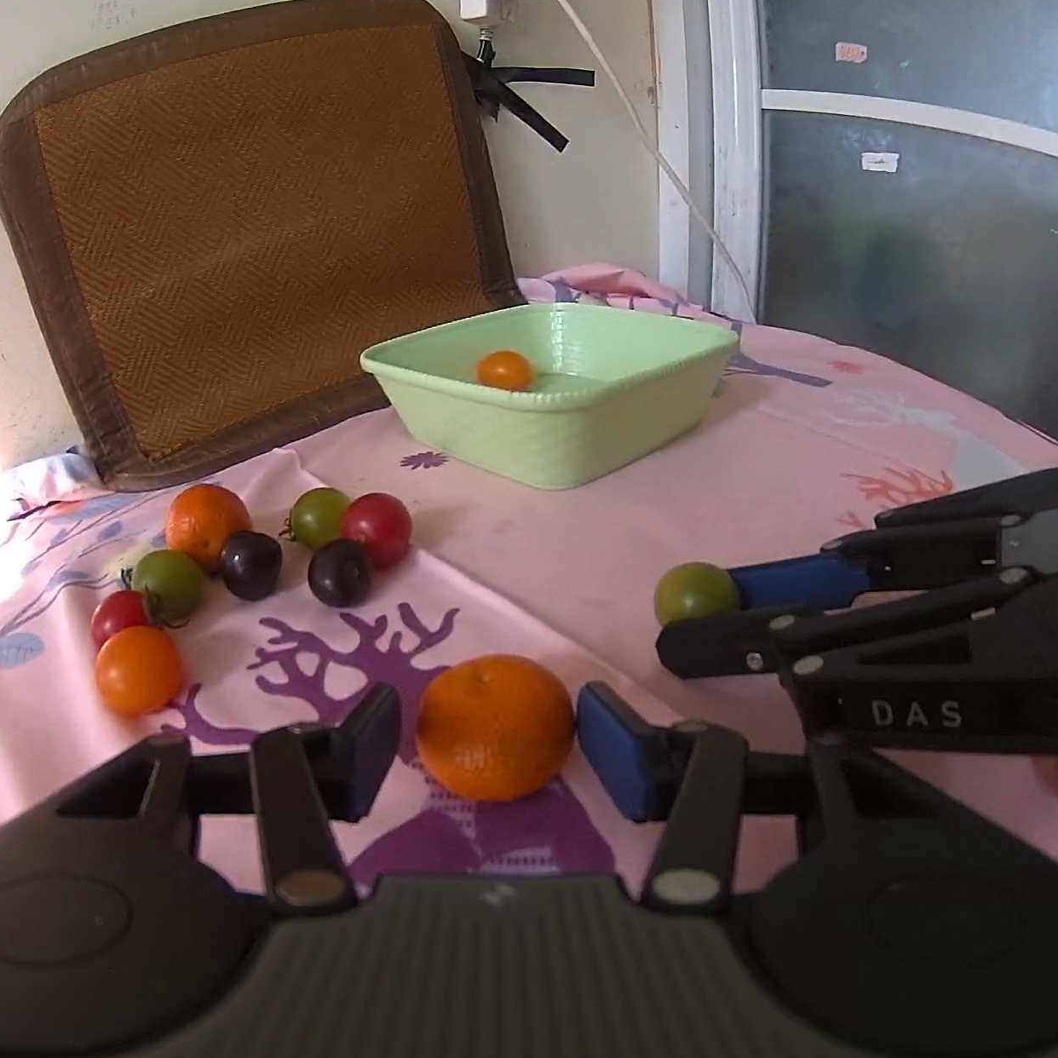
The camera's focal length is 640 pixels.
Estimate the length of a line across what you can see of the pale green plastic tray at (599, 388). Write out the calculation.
Physical size: about 18.1 cm
Edge pixels: (387, 396), (711, 396)
Size in pixels = 711 - 387 = 324 px
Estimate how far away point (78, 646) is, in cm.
21.8
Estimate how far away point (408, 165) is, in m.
0.445
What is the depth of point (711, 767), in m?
0.088
